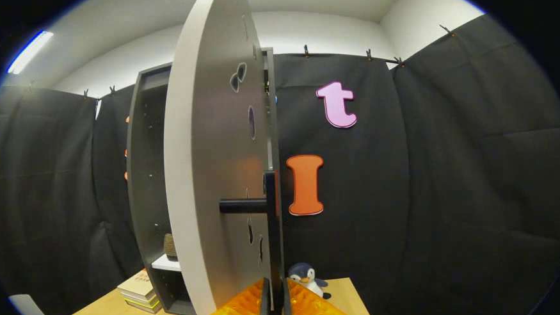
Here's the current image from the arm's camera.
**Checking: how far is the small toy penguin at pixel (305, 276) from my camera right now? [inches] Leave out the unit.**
21.0

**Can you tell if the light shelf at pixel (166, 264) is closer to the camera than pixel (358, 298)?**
Yes.

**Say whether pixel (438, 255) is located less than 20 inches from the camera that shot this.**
No.

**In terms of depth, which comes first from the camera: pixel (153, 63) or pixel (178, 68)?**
pixel (178, 68)

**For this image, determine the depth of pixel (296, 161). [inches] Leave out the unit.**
34.5

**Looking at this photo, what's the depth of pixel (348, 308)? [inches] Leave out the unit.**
20.0

